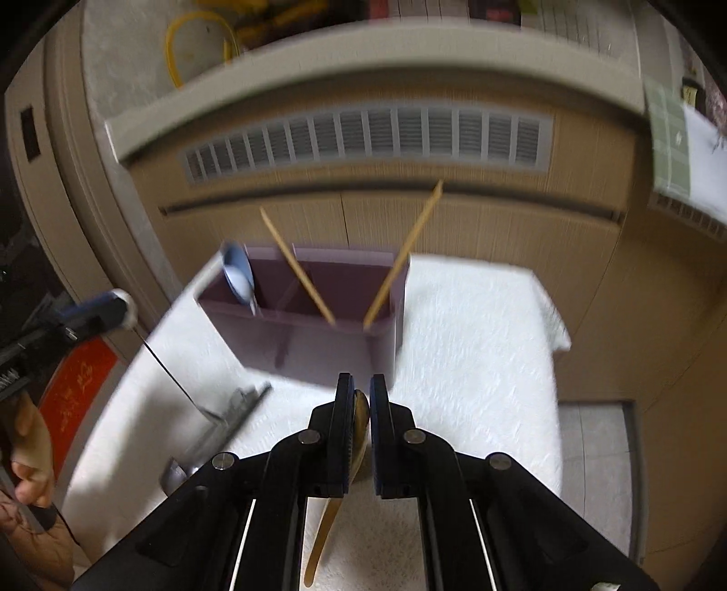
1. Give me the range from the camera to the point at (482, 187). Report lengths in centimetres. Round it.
33 cm.
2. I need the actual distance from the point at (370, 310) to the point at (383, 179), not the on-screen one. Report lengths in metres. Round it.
0.21 m.
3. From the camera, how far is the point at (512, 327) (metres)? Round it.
0.30 m.
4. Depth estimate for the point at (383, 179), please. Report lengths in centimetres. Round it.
36 cm.
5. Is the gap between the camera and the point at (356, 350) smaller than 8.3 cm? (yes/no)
No.
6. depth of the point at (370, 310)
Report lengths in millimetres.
249 mm.
